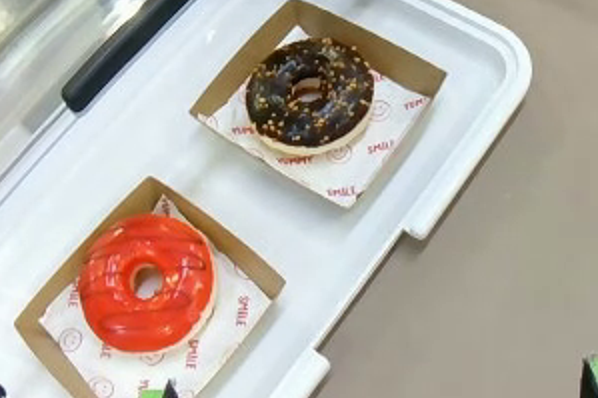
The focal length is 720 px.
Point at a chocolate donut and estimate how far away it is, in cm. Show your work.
Pixel: (311, 97)
Edges: (247, 96), (373, 96)
Apparent size = 373 − 247 = 126 px
Physical size ≈ 9.1 cm
Distance = focal length × physical size / apparent size = 720 × 9.1 / 126 = 52.0 cm
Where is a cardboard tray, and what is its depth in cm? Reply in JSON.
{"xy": [151, 189], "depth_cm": 48.7}
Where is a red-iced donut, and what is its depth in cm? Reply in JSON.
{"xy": [133, 323], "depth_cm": 43.6}
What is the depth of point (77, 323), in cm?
46.7
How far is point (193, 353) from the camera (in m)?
0.458
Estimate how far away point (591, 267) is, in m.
0.480
